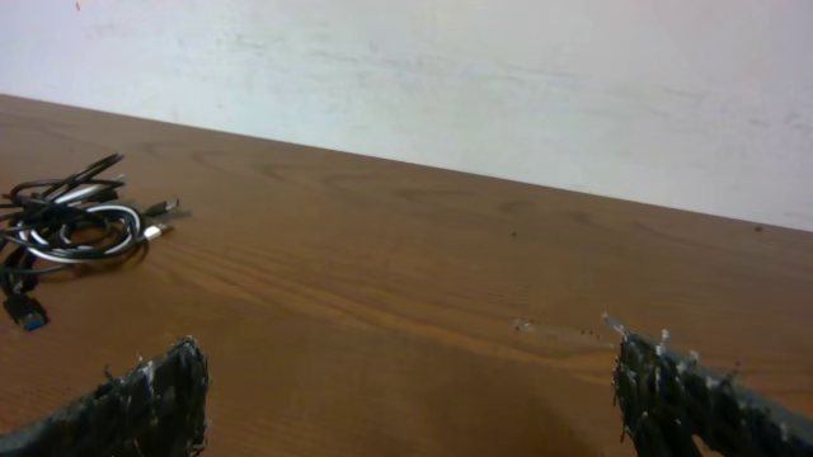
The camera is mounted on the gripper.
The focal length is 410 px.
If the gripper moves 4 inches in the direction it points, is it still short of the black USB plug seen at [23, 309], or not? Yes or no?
yes

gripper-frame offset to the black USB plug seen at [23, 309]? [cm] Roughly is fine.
Shift 29 centimeters to the left, 11 centimeters down and 18 centimeters forward.

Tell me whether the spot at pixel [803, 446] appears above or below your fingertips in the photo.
The spot at pixel [803, 446] appears below the fingertips in the photo.

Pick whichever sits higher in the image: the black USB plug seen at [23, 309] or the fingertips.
The black USB plug seen at [23, 309] is higher in the image.

